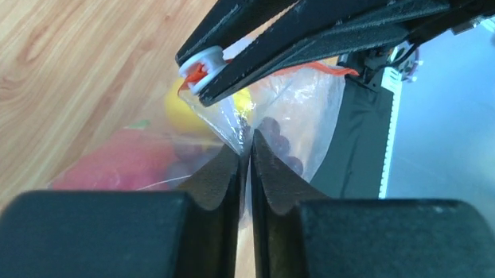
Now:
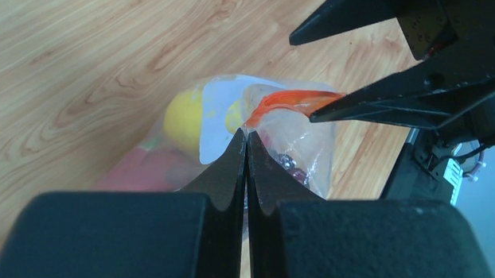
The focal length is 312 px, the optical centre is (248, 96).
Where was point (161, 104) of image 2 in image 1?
[46, 97]
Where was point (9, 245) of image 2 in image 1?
on the gripper
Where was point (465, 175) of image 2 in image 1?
[404, 79]
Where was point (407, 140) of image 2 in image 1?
[339, 60]
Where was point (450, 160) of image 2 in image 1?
[387, 68]
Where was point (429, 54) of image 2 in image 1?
moved
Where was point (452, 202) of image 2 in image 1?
[394, 109]
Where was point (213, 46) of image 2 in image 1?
[94, 16]
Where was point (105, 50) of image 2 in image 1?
out of view
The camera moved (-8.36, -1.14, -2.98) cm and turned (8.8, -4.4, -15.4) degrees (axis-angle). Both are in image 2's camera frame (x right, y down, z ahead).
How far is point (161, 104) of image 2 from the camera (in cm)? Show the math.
Match in image 1: (46, 97)
Lens distortion: small
Without the rotation = (46, 97) rotated by (-8.8, 4.4, 15.4) degrees = (79, 95)
Disparity in x = 79 - 161 = -82 px
Pixels from centre = 79 - 248 = -169 px
Depth = (focal length * move right - pixels from centre * move ahead) / disparity = (312 * (-8.36) - (-169) * (-2.98)) / (-82) = (-2608.32 - 503.62) / (-82) = -3111.94 / (-82) = 38.0 cm
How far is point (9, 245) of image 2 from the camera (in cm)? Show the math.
Match in image 1: it moves with the camera, so can't triangulate
Depth: about 3.0 cm
